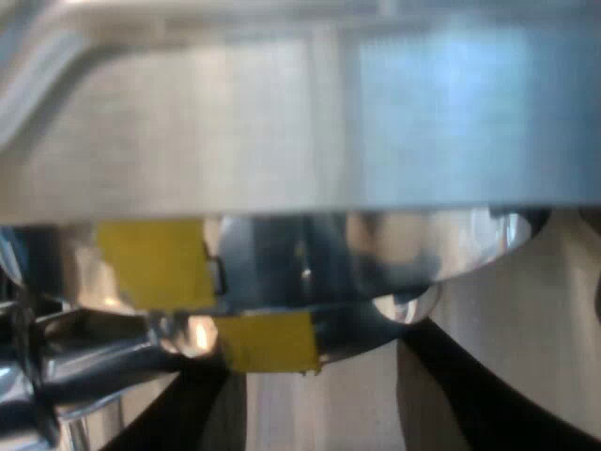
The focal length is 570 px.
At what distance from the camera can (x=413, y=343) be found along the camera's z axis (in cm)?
9.6

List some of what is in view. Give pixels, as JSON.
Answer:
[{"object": "metal holder", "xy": [367, 323]}]

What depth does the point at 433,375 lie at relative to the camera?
84 millimetres

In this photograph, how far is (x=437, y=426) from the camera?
85 mm

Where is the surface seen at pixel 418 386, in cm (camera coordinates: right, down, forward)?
(1.8, 2.4, 9.3)

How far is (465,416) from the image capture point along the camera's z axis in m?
0.075

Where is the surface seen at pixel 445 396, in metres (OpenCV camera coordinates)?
(0.019, 0.022, 0.079)

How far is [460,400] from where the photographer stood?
0.077m

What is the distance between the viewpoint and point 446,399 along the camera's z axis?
0.257ft

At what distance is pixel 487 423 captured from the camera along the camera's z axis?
2.80 inches

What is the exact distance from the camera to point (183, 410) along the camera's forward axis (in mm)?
80
